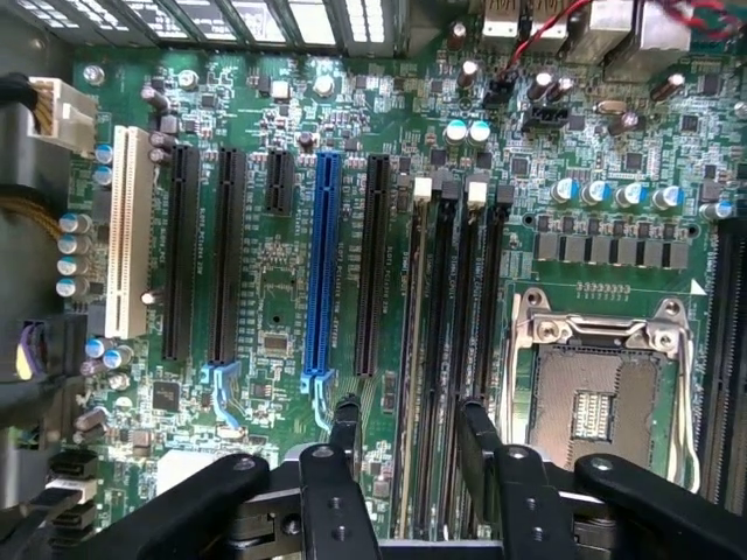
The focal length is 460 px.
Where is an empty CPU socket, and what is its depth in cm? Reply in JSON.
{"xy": [595, 397], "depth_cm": 19.0}
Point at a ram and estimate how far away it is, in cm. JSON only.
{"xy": [417, 338], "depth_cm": 19.2}
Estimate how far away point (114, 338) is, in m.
0.201
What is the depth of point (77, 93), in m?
0.186
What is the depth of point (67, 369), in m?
0.189
